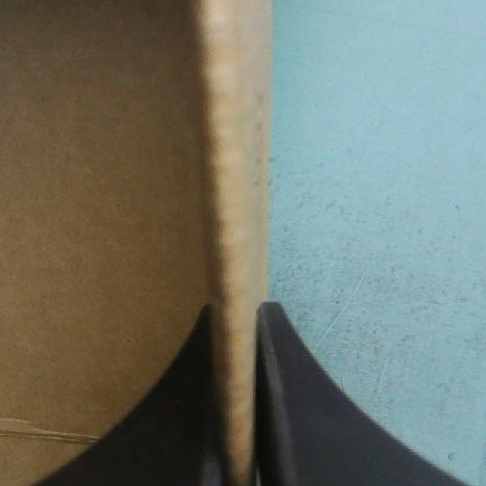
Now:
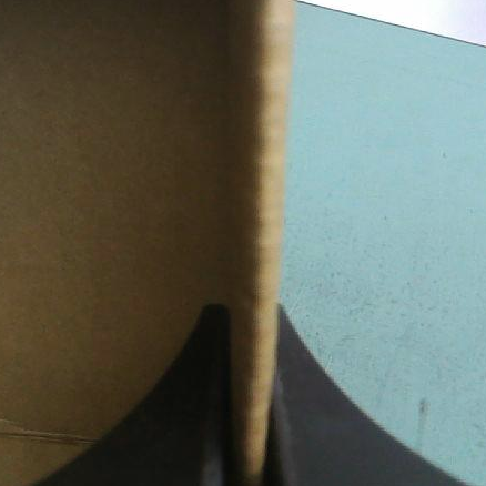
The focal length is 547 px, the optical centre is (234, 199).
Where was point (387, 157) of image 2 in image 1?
[462, 138]
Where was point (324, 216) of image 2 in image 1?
[386, 205]
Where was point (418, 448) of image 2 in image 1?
[485, 463]
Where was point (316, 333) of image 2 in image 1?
[373, 331]
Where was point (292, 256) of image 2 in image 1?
[348, 248]
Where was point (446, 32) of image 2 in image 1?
out of view
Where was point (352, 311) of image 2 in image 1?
[414, 309]
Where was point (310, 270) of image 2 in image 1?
[368, 263]
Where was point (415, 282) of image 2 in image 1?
out of view
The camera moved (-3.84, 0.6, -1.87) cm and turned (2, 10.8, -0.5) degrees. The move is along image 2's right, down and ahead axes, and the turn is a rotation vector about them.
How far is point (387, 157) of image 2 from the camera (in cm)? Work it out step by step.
In image 1: (462, 138)
Lens distortion: small
Without the rotation = (462, 138) rotated by (-2, -10.8, 0.5) degrees = (348, 162)
Parallax in x = 348 − 387 = -39 px
Pixels from centre = 348 − 234 = 114 px
Depth = (focal length × move right − pixels from centre × move ahead) / parallax = (547 × (-3.84) − 114 × (-1.87)) / (-39) = (-2100.48 − (-213.18)) / (-39) = -1887.3 / (-39) = 48.4 cm
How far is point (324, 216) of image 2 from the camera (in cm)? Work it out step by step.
In image 1: (386, 205)
Lens distortion: small
Without the rotation = (386, 205) rotated by (-2, -10.8, 0.5) degrees = (279, 224)
Parallax in x = 279 − 324 = -45 px
Pixels from centre = 279 − 234 = 45 px
Depth = (focal length × move right − pixels from centre × move ahead) / parallax = (547 × (-3.84) − 45 × (-1.87)) / (-45) = (-2100.48 − (-84.15)) / (-45) = -2016.33 / (-45) = 44.8 cm
